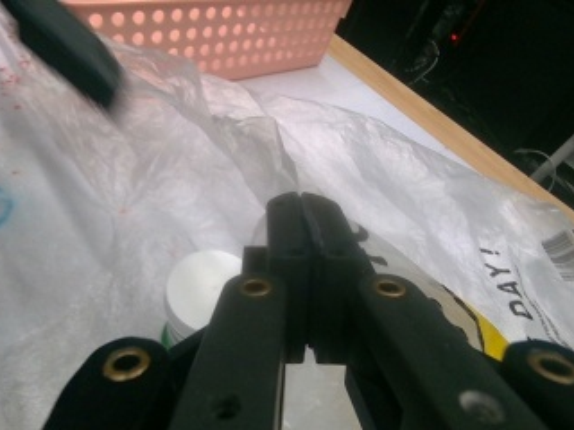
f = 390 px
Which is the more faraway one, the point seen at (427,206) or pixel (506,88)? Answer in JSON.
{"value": "pixel (506,88)"}

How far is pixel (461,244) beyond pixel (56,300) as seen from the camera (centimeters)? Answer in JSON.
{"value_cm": 8.5}

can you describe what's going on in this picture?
a black gripper with its jaws together reaches over a table covered in crinkled, whitish plastic. a small container with a white lid sits beside the jaws, and there's a pink basket with holes at the back. past the wooden edge of the table it's dark, with some cables and a small red light.

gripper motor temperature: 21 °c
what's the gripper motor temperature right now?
21 °c

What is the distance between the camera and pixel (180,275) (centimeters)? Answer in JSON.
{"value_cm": 15.8}

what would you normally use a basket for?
holding or storing things

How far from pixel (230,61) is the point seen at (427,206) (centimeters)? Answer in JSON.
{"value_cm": 21.3}

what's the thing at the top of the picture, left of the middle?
a pink plastic basket with holes

